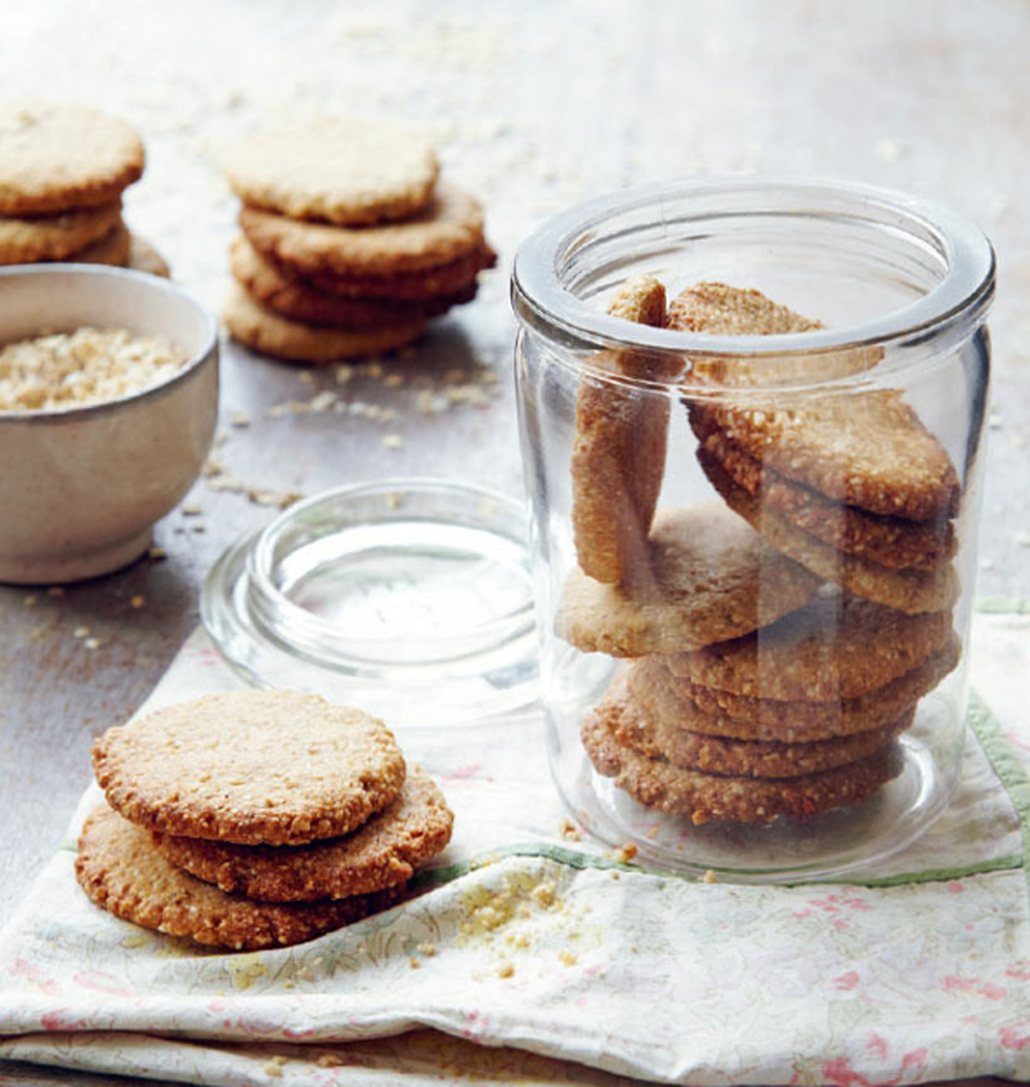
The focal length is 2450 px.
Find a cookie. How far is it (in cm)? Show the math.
Position in the image: (783, 711)
Edge pixels: (641, 708), (953, 667)
Size in pixels = √((953 - 641)² + (708 - 667)²) = 315 px
True size ≈ 7.1 cm
Distance from the camera = focal length × true size / size in pixels = 2450 × 7.1 / 315 = 55.2 cm
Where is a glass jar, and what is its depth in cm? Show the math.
Position in the image: (755, 513)
Edge pixels: (749, 178), (755, 879)
Size in pixels = √((755 - 749)² + (879 - 178)²) = 701 px
True size ≈ 15.8 cm
Distance from the camera = focal length × true size / size in pixels = 2450 × 15.8 / 701 = 55.2 cm
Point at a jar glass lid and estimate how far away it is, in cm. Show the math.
Position in the image: (384, 600)
Edge pixels: (204, 593), (531, 611)
Size in pixels = √((531 - 204)² + (611 - 593)²) = 327 px
True size ≈ 9.2 cm
Distance from the camera = focal length × true size / size in pixels = 2450 × 9.2 / 327 = 68.9 cm
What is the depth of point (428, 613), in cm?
68.3
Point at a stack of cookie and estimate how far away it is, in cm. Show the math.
Position in the image: (747, 600)
Edge pixels: (735, 291), (770, 821)
Size in pixels = √((770 - 735)² + (821 - 291)²) = 531 px
True size ≈ 11.9 cm
Distance from the camera = focal length × true size / size in pixels = 2450 × 11.9 / 531 = 54.9 cm
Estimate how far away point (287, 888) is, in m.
0.539
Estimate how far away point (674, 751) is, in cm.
56.2
